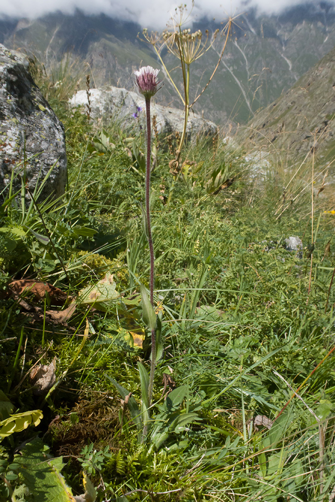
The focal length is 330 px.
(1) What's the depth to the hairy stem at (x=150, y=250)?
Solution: 9.5 in.
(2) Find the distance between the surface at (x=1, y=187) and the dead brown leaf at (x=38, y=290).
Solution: 5.7 in.
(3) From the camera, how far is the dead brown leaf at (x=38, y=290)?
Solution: 12.0 in.
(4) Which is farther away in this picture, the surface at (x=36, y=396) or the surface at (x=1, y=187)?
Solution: The surface at (x=1, y=187).
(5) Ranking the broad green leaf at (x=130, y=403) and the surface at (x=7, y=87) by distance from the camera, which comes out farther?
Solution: The surface at (x=7, y=87).
